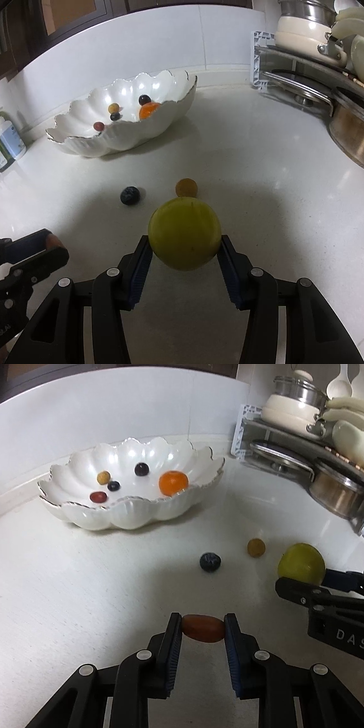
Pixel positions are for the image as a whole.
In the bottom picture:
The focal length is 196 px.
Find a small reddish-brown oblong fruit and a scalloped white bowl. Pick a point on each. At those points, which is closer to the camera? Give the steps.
Small reddish-brown oblong fruit: at (203, 633), depth ≈ 11.3 cm
Scalloped white bowl: at (116, 515), depth ≈ 17.4 cm
Depths: 11.3 < 17.4
Closer: small reddish-brown oblong fruit
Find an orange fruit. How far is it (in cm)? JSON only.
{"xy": [173, 482], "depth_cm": 26.8}
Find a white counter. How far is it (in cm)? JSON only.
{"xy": [46, 607], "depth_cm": 15.0}
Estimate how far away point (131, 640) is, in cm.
14.9
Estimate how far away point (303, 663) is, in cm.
14.9
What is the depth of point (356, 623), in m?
0.076
